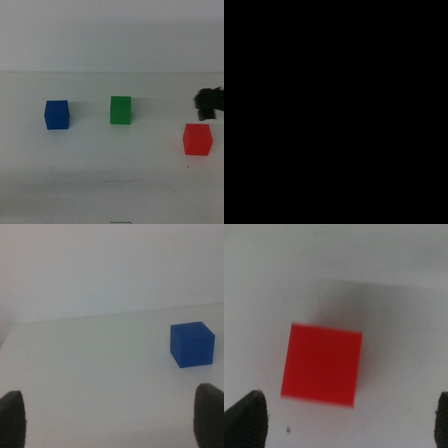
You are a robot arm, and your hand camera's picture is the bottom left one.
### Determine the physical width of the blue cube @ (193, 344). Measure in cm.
6.9 cm

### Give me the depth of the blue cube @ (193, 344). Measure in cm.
42.1 cm

